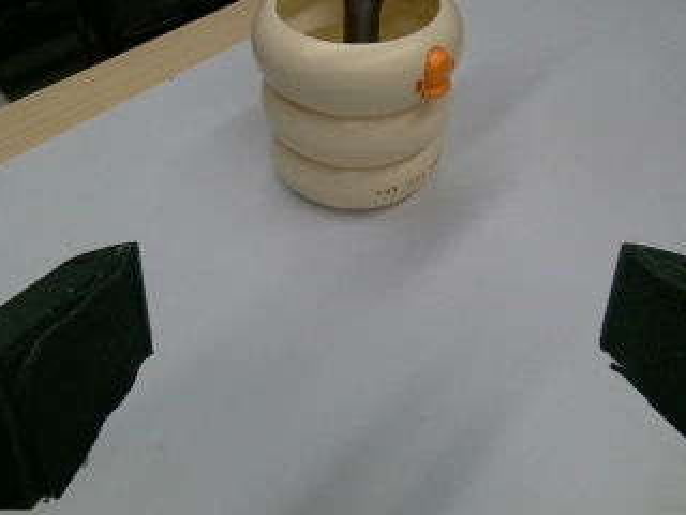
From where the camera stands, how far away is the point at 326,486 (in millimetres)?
182

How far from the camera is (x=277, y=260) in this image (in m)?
0.248

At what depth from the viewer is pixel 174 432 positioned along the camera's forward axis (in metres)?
0.194

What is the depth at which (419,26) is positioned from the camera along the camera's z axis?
252 mm

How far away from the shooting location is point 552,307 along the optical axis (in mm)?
231

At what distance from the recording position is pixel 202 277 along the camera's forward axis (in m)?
0.242

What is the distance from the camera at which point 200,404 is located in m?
0.201

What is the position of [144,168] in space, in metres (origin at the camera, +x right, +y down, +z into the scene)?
(-0.126, -0.056, 0.292)

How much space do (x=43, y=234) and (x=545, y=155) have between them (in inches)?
12.05

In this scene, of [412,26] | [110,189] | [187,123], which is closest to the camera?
[412,26]

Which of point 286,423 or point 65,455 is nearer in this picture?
point 65,455

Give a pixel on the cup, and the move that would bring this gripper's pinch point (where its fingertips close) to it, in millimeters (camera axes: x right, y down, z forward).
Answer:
(354, 119), offset (-5, -71, 104)

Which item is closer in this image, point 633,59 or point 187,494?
point 187,494

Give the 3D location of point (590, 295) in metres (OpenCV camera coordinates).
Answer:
(0.126, 0.019, 0.235)

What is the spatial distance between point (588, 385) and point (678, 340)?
14.9cm

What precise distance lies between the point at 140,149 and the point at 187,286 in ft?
0.397

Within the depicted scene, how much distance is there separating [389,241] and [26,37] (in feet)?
6.482

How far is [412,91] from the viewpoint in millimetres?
204
